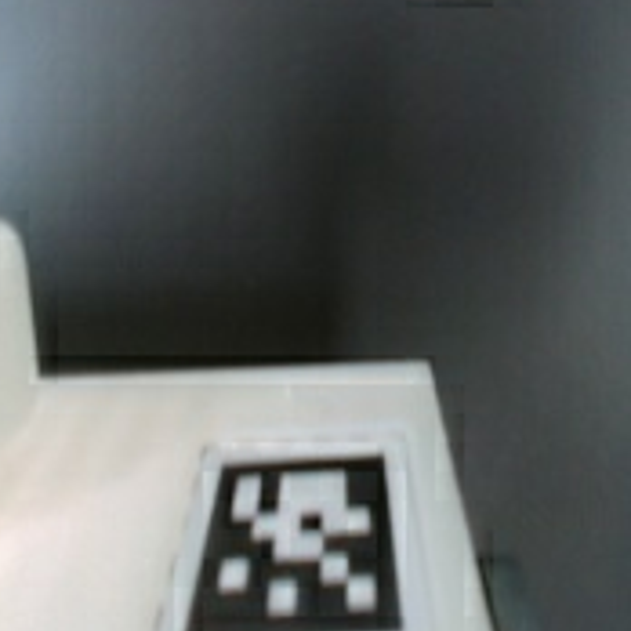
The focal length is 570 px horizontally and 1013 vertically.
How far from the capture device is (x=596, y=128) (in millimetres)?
115

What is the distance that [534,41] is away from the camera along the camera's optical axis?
0.367 feet

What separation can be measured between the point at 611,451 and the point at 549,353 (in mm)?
21

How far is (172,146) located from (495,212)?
67 mm

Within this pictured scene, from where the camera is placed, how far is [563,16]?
0.364 ft

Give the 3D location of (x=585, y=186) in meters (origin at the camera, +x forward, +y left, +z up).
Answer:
(0.117, -0.057, 0.015)

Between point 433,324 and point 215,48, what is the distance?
5.5 centimetres

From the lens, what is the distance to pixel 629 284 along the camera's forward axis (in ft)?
0.396

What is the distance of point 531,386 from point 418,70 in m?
0.047

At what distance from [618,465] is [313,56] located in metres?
0.087

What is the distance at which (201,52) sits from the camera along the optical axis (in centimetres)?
11.3

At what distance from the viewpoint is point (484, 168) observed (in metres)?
0.116

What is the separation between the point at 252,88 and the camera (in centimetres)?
11.4

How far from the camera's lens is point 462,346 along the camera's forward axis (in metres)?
0.123

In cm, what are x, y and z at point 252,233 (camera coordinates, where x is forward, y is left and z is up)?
(11.9, 1.3, 1.0)

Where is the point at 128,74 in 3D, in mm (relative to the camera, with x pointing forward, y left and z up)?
(114, 36, 26)

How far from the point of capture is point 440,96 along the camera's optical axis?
0.374 feet
